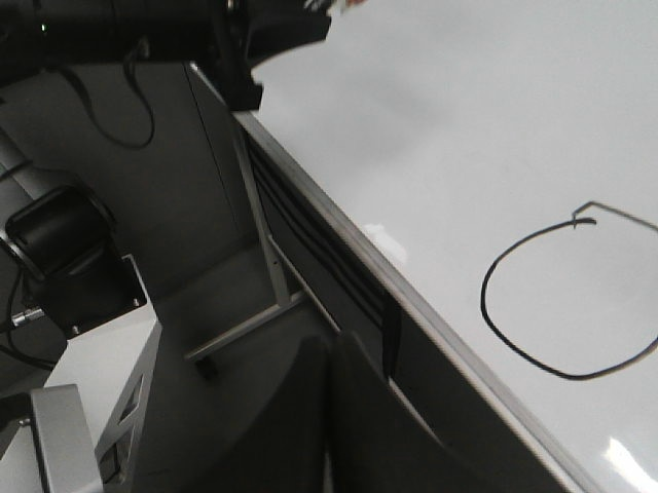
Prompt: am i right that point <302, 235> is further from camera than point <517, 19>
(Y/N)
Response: Y.

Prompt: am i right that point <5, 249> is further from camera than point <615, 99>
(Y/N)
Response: Y.

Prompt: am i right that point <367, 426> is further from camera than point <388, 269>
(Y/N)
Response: N.

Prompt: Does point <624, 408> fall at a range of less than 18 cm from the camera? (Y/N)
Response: N.

